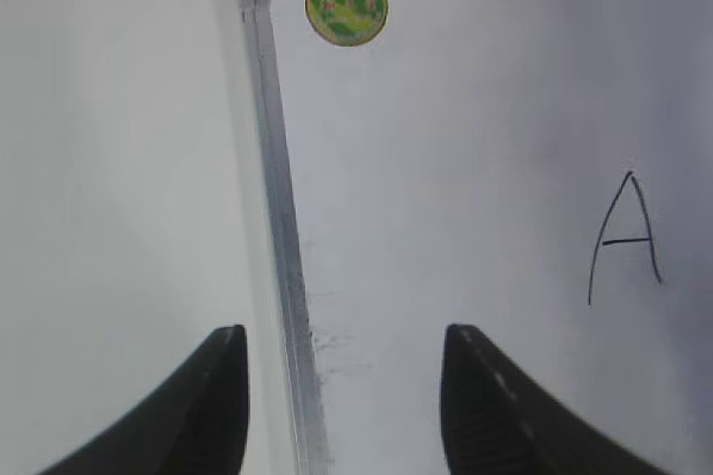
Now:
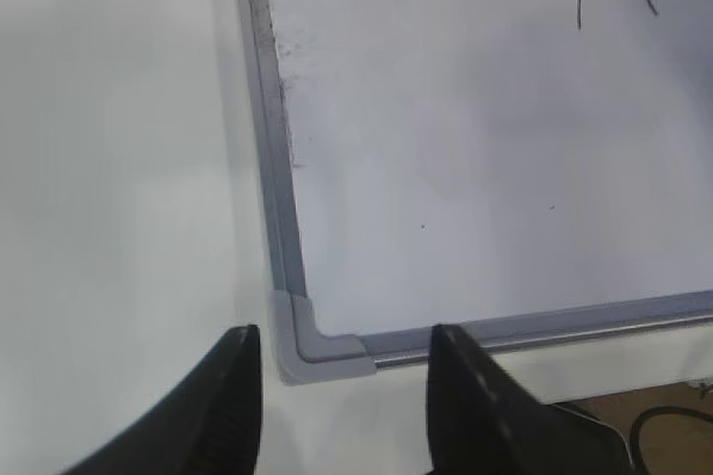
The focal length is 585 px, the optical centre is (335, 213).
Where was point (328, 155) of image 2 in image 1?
[360, 449]
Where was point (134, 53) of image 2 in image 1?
[182, 356]
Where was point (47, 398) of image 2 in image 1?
out of view
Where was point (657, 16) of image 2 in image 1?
[664, 284]
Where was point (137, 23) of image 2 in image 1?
[184, 324]
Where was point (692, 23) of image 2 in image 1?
[695, 289]
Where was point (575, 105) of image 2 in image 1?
[583, 383]
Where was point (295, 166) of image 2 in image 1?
[328, 460]
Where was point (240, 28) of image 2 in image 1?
[278, 321]
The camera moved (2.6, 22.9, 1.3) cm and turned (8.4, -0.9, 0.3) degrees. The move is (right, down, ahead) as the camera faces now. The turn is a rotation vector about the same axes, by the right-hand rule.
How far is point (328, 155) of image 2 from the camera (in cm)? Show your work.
Same point in image 1: (360, 449)
Lens distortion: small
Corrected for the turn = (360, 449) rotated by (-8.4, 0.9, -0.3) degrees = (373, 556)
Shift in y = 556 − 155 = 401 px
Pixels from centre = 556 − 213 = 343 px
Depth = (focal length × move down − pixels from centre × move ahead) / shift = (585 × 22.9 − 343 × 1.3) / 401 = (13396.5 − 445.9) / 401 = 12950.6 / 401 = 32.3 cm
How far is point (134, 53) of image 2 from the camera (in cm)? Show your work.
Same point in image 1: (182, 356)
Lens distortion: small
Corrected for the turn = (182, 356) rotated by (-8.4, 0.9, -0.3) degrees = (186, 451)
Shift in y = 451 − 53 = 398 px
Pixels from centre = 451 − 213 = 238 px
Depth = (focal length × move down − pixels from centre × move ahead) / shift = (585 × 22.9 − 238 × 1.3) / 398 = (13396.5 − 309.4) / 398 = 13087.1 / 398 = 32.9 cm
